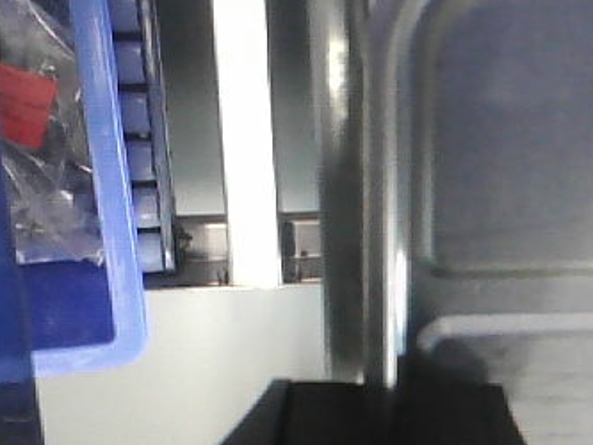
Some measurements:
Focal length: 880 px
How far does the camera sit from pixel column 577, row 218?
The camera is 4.3 in from pixel column 577, row 218.
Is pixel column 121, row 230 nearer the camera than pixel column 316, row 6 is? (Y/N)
N
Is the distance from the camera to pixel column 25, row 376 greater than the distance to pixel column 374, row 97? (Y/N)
Y
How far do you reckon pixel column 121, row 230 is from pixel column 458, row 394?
Around 18.2 in.
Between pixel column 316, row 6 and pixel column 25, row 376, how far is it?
Approximately 3.1 in.
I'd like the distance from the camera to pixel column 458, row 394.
It's about 4.1 in away.
